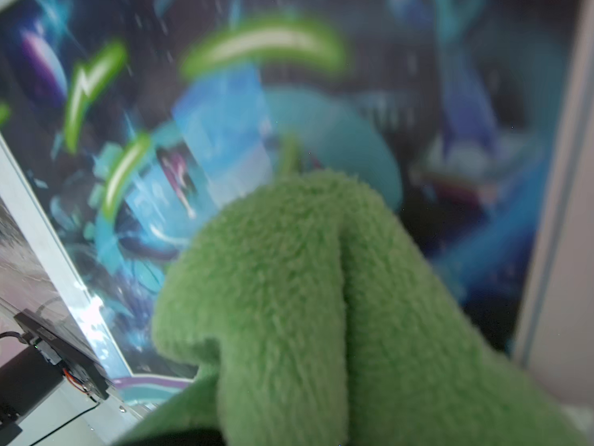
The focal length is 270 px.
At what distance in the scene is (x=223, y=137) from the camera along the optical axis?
6.6 cm

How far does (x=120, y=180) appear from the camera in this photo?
85mm

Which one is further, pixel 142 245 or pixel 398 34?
pixel 142 245

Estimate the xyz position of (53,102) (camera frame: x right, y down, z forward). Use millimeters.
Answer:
(-79, -36, 80)

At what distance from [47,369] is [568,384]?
1.604 feet

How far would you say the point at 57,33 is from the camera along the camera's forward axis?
0.069 m

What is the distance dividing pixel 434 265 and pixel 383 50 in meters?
0.044

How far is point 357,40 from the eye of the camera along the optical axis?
50mm

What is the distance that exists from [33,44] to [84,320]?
0.120m

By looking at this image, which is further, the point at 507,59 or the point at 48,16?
the point at 48,16

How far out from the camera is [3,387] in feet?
1.000

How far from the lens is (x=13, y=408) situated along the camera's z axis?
0.303 meters

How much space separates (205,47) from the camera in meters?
0.058

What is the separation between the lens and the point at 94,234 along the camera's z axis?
105 mm

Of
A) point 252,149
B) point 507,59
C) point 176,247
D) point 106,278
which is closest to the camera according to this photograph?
point 507,59

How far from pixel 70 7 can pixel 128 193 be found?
0.049 m

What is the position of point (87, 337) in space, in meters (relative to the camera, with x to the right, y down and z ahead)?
(-0.115, 0.058, 0.140)

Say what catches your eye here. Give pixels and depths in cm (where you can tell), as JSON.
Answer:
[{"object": "green cloth", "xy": [309, 313]}, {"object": "dark blue picture cover", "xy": [228, 124], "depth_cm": 6.4}]
